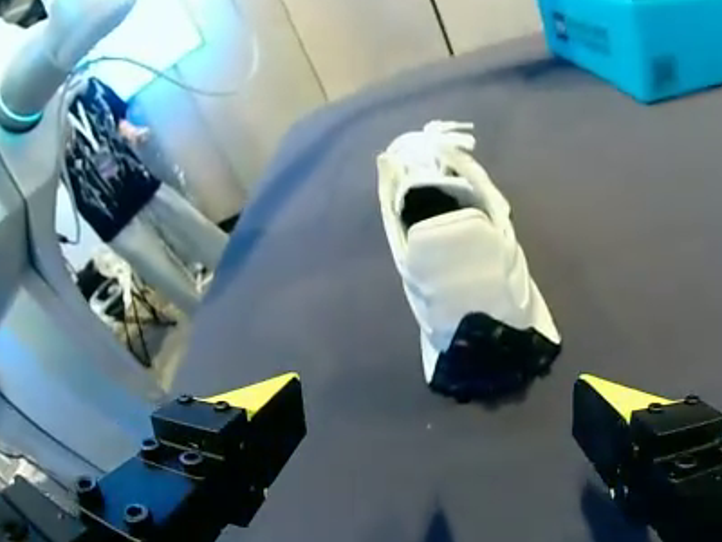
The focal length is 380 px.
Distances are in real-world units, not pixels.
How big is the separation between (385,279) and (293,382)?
0.789ft

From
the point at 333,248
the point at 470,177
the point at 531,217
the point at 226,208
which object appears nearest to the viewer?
the point at 470,177

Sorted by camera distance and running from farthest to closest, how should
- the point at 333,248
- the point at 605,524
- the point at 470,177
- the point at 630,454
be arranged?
the point at 333,248
the point at 470,177
the point at 605,524
the point at 630,454

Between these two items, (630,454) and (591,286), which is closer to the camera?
(630,454)

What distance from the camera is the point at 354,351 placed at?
12.08 inches

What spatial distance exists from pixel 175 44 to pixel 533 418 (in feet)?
7.019

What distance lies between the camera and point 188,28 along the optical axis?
1.513 metres

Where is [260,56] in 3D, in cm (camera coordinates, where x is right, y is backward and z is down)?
(-56.8, -169.5, -107.0)

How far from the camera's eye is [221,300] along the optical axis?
1.540 ft

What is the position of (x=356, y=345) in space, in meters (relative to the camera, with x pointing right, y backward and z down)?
(-0.005, -0.311, 0.062)

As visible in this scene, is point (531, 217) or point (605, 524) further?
point (531, 217)

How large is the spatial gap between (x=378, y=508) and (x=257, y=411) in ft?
0.524

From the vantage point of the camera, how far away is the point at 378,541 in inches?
7.41

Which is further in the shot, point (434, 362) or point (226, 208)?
point (226, 208)

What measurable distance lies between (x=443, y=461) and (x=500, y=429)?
0.133 ft

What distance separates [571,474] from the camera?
16.3 centimetres

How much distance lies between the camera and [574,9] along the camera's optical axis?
0.416 m

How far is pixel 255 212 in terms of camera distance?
2.050 ft

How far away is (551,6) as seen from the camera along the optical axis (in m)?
0.492

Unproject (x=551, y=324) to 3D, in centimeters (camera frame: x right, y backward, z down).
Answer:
(12.3, -22.5, 3.7)

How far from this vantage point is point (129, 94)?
168.1 cm

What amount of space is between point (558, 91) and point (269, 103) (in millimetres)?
1705

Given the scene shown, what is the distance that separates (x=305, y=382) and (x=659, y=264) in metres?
0.295
